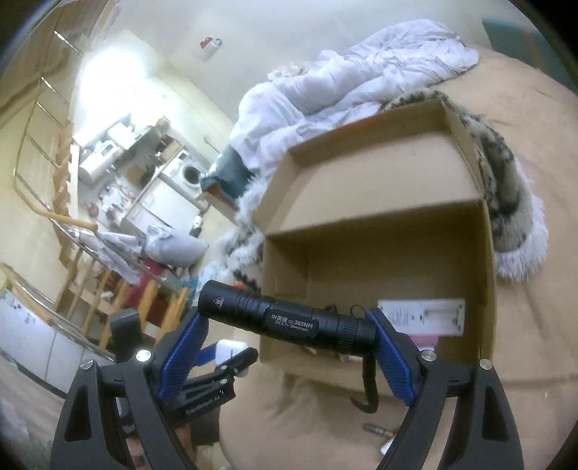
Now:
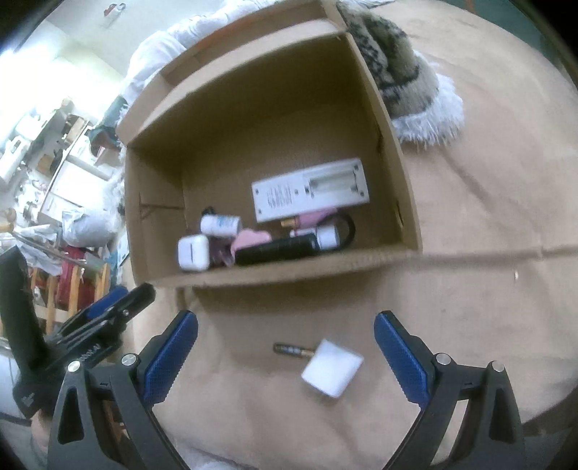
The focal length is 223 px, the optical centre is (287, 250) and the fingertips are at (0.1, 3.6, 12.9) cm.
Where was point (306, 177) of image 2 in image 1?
[422, 307]
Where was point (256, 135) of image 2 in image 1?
[383, 251]
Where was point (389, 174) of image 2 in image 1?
[483, 321]
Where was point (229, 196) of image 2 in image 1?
[353, 300]
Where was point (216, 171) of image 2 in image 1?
[343, 272]
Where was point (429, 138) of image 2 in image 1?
[517, 276]
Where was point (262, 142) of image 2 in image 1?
[388, 260]
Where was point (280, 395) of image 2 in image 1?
[357, 457]
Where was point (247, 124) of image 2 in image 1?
[377, 239]
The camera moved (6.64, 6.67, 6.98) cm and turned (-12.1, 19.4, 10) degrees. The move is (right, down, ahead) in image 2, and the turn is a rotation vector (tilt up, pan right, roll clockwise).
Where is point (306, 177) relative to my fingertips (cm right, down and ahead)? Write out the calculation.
Match in image 1: (422, 307)
Lens distortion: too large to triangulate
Depth ≈ 21.8 cm
Right of the camera ≈ 1.9 cm
Down from the camera ≈ -7.4 cm
From the fingertips = (right, down, depth) − fingertips = (1.9, -7.4, 21.8) − (0.1, 3.6, 12.9) = (1.8, -11.0, 8.9) cm
Between the fingers? no
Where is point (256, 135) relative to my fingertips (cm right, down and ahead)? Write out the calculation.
Match in image 1: (383, 251)
Lens distortion: too large to triangulate
Depth ≈ 25.5 cm
Right of the camera ≈ -4.0 cm
Down from the camera ≈ -14.7 cm
From the fingertips = (right, down, depth) − fingertips = (-4.0, -14.7, 25.5) − (0.1, 3.6, 12.9) = (-4.1, -18.3, 12.6) cm
Between the fingers? no
